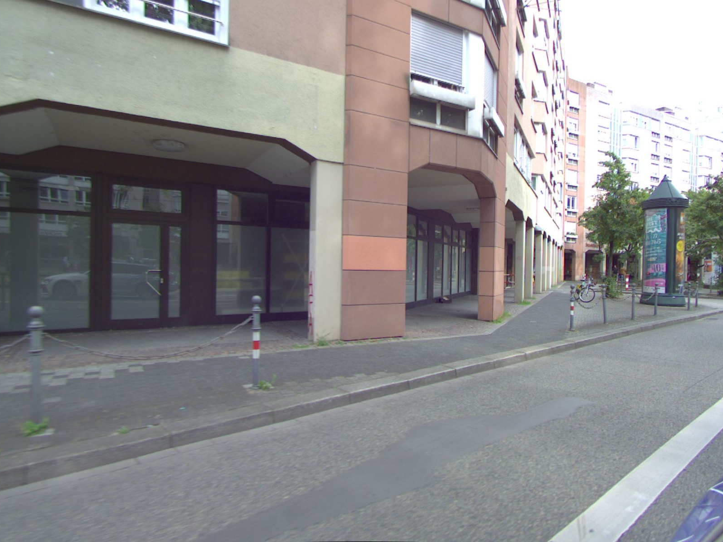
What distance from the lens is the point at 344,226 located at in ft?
26.6

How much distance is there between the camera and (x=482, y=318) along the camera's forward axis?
11499 mm

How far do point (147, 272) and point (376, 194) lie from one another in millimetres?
4769

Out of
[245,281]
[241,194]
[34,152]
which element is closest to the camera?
[34,152]

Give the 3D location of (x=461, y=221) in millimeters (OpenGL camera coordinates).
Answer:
(4257, 2047, -19074)

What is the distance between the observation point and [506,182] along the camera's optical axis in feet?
40.6

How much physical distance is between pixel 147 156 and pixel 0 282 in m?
3.34

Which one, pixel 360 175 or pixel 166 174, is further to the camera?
pixel 166 174

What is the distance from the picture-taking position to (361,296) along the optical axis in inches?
323

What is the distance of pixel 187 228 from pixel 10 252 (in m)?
3.00

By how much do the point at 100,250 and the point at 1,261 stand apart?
153 cm

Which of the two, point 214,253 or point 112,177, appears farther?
point 214,253

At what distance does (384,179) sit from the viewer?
8.38 metres

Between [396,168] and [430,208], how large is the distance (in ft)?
23.2

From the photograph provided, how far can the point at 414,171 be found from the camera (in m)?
10.2

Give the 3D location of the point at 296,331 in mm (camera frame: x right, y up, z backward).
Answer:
(-1264, -1147, -8804)

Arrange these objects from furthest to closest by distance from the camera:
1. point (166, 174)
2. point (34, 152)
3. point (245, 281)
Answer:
point (245, 281)
point (166, 174)
point (34, 152)

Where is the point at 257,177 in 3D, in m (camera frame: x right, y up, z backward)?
(-2.33, 2.02, -10.08)

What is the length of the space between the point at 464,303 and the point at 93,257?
11128 millimetres

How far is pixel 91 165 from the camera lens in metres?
8.50

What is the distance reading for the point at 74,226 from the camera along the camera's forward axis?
845 centimetres

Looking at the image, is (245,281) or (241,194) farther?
(241,194)

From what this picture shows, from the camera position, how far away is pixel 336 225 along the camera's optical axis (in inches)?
318
